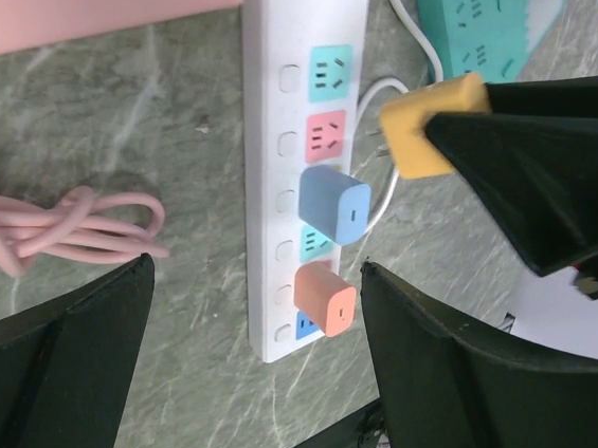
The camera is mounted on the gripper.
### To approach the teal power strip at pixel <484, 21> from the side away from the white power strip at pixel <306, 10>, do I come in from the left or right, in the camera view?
Right.

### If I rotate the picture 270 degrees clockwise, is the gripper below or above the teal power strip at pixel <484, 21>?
Below.

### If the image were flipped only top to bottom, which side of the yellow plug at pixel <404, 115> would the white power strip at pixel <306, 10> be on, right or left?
Left.

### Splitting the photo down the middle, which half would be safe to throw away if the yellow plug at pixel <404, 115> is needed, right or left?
Left.

